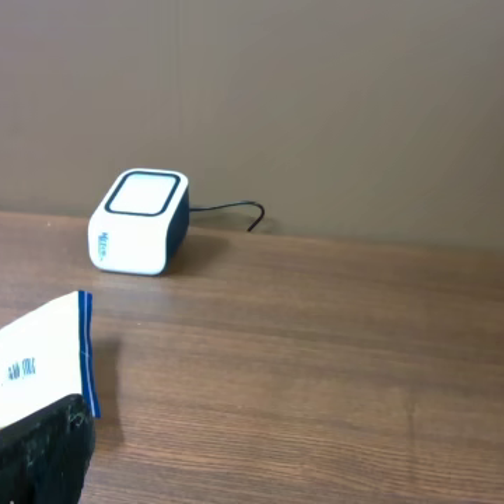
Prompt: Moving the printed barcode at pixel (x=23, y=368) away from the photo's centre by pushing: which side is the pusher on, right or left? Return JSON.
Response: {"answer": "right"}

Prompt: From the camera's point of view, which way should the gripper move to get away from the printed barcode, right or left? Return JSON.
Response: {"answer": "right"}

